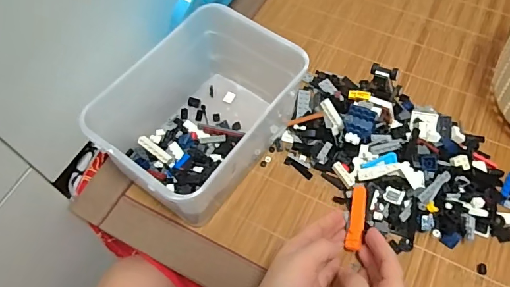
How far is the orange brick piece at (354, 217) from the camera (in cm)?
45.5
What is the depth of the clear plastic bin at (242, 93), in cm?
46.7
